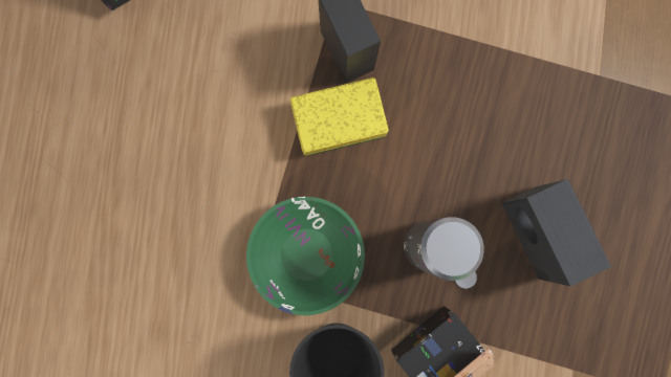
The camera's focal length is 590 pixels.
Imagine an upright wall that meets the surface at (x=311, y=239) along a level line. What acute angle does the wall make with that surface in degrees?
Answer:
90 deg
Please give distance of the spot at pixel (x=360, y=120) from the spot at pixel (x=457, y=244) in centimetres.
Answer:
17.7 cm
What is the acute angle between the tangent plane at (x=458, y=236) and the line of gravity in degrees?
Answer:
90 deg
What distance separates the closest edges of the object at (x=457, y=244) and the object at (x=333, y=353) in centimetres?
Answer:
7.8 cm
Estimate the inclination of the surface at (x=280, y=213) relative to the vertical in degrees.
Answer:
43 deg
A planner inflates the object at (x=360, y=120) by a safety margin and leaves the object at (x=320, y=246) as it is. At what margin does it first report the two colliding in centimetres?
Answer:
4.5 cm
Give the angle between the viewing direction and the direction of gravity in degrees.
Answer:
4 deg
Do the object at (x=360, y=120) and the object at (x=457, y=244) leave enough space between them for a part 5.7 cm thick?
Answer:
yes
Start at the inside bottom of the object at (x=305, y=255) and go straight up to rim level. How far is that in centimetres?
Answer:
2.9 cm
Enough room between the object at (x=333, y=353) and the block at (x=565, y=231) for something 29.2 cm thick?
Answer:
no
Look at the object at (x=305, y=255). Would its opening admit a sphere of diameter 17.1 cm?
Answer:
no
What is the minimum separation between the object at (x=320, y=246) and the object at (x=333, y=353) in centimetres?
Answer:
1.2 cm
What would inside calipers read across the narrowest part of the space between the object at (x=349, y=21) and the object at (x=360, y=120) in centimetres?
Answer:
0.8 cm
